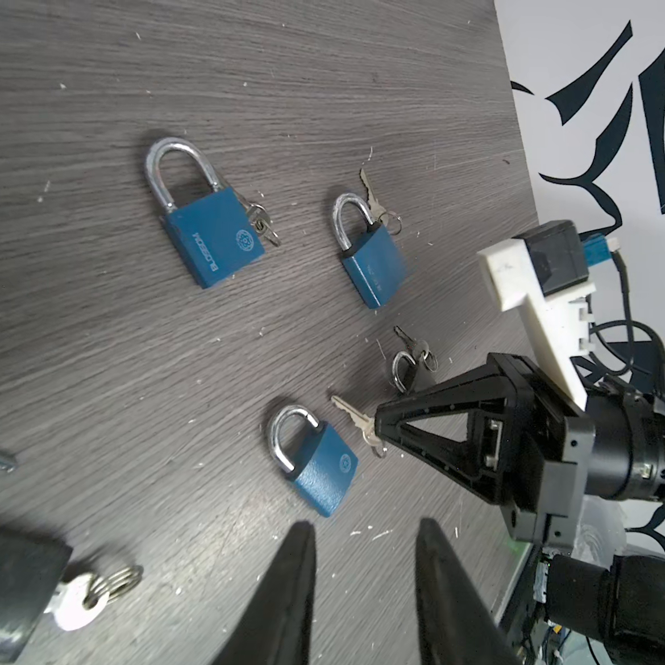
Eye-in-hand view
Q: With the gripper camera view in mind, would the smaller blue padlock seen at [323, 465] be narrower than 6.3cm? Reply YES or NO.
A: YES
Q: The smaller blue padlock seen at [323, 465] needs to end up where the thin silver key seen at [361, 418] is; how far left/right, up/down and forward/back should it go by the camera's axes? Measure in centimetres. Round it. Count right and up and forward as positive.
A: 2, 2, 4
